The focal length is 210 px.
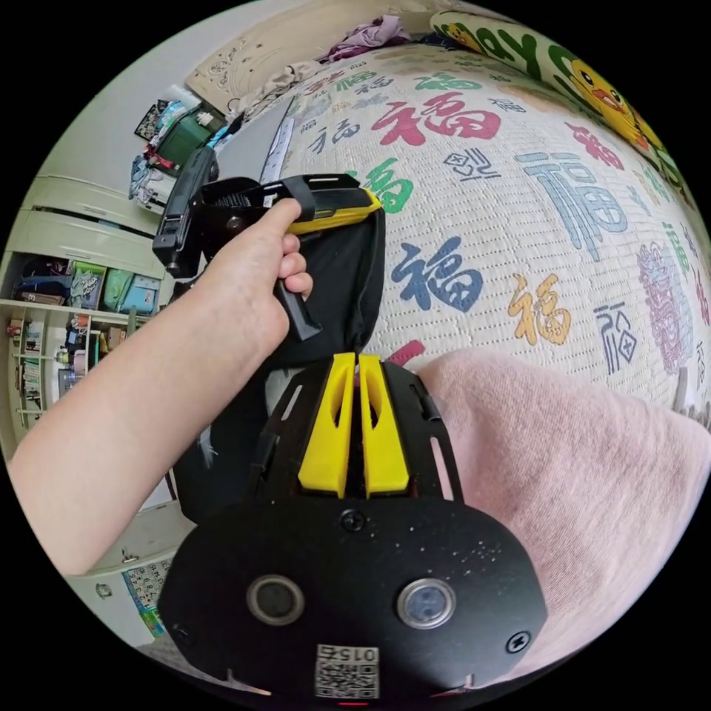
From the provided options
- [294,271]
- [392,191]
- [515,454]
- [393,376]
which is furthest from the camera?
[392,191]

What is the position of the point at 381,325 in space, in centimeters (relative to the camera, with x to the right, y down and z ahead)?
(2.2, -3.3, 19.3)

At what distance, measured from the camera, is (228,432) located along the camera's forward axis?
28.3 cm

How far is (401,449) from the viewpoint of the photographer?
6.7cm

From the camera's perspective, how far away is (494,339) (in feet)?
0.49

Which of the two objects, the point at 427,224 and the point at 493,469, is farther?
the point at 427,224

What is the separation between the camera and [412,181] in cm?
18.1

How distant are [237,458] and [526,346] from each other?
39.3cm

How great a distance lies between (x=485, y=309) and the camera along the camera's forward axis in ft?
0.51

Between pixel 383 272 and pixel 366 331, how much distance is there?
6.0cm

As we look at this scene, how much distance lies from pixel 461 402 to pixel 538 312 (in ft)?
0.43

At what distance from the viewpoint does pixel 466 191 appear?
0.16 metres

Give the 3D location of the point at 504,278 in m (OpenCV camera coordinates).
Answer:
(0.128, -0.071, 0.147)

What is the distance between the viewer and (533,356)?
136 millimetres

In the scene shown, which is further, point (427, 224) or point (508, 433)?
point (427, 224)

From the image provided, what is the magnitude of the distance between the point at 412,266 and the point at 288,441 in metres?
0.18

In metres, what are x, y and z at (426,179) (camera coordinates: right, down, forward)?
(0.077, -0.203, 0.175)

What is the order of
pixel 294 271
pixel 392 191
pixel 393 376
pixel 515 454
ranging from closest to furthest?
pixel 515 454 → pixel 393 376 → pixel 294 271 → pixel 392 191

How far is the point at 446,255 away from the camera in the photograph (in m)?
0.17

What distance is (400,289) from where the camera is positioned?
18.5cm

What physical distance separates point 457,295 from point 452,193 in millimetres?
119

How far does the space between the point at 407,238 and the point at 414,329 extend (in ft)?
0.31

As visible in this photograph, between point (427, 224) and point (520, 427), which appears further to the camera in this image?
point (427, 224)
